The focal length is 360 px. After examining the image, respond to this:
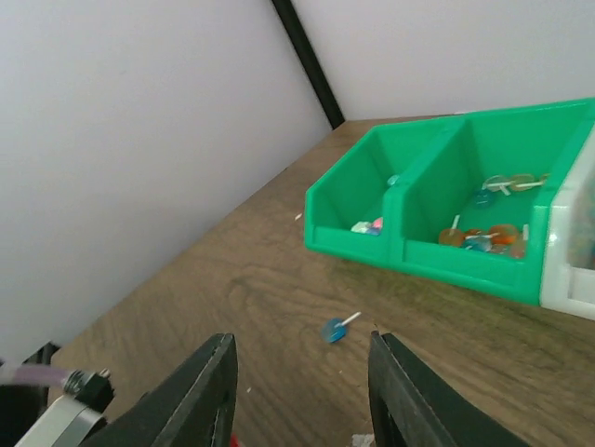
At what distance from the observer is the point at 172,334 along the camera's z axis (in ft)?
1.526

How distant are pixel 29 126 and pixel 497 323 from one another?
673 mm

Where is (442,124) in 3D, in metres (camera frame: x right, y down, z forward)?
(0.159, -0.108, 0.393)

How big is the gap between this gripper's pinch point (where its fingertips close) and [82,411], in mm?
132

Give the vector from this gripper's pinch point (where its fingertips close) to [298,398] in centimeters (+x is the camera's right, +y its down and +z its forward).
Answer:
(0.1, 11.1, 20.6)

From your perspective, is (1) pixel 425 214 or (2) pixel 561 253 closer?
(2) pixel 561 253

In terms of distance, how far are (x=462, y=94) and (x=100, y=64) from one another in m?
0.592

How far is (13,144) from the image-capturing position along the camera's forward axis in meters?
0.551

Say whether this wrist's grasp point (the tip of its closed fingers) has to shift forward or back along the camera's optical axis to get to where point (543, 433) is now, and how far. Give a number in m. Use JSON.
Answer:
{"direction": "forward", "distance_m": 0.109}

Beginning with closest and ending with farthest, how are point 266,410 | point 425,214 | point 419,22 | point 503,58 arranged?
point 266,410, point 425,214, point 503,58, point 419,22

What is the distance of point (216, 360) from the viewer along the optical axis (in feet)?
0.245

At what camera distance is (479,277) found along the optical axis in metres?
0.264

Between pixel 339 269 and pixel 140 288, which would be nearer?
pixel 339 269

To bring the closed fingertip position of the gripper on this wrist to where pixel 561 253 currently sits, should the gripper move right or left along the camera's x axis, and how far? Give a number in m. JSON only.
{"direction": "right", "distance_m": 0.164}

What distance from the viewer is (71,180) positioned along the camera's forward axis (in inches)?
23.62

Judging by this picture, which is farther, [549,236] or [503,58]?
[503,58]

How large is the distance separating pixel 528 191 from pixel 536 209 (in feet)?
0.453

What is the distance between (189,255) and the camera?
0.635 m

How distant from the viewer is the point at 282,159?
80.7cm

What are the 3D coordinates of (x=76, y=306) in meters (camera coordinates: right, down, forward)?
(-0.389, 0.148, 0.639)

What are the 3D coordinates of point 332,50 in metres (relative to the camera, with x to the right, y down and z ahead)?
(0.074, -0.349, 0.730)

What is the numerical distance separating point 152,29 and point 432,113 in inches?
20.28

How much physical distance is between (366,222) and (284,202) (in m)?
0.205

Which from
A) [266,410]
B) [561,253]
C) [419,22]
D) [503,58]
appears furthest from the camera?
[419,22]

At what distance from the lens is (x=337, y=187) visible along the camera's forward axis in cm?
43.2

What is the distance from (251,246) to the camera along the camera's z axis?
1.801ft

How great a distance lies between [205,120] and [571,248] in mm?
628
